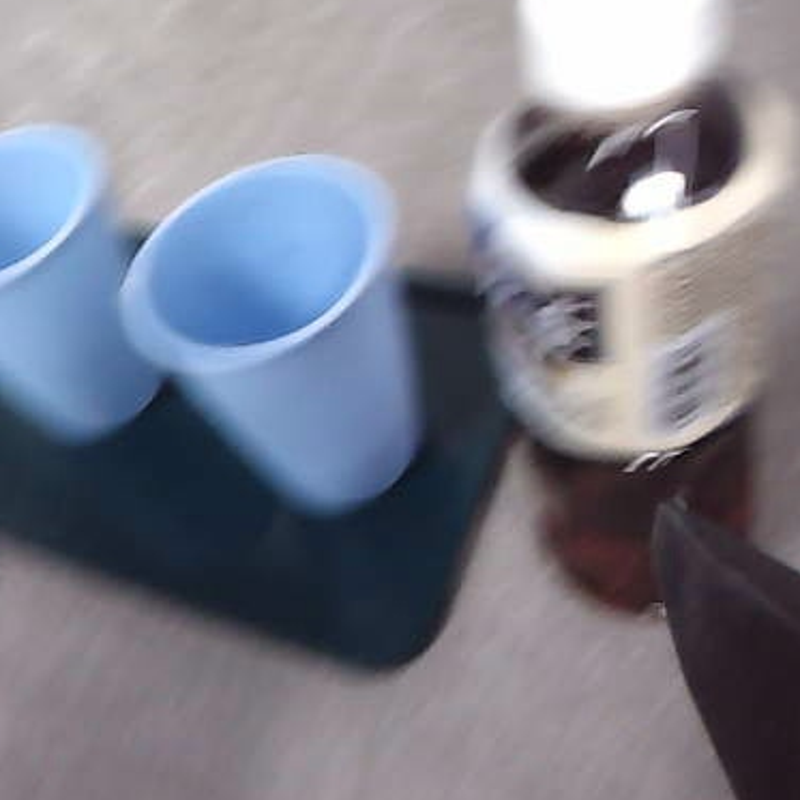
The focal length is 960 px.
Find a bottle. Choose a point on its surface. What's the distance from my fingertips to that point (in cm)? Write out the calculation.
Where the fingertips would meet: at (331, 537), depth ~ 12.3 cm
Bottle: at (623, 189), depth ~ 18.8 cm
Forward = object depth - fingertip depth = 18.8 - 12.3 = 6.5 cm
Right of the fingertips ~ 5.7 cm
Down from the fingertips ~ -5.2 cm
Distance = sqrt(forward**2 + right**2 + down**2) = sqrt(6.5**2 + 5.7**2 + (-5.2)**2) = 10.1 cm
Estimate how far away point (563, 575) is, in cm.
32.0
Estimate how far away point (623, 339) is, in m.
0.212
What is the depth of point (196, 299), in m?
0.332
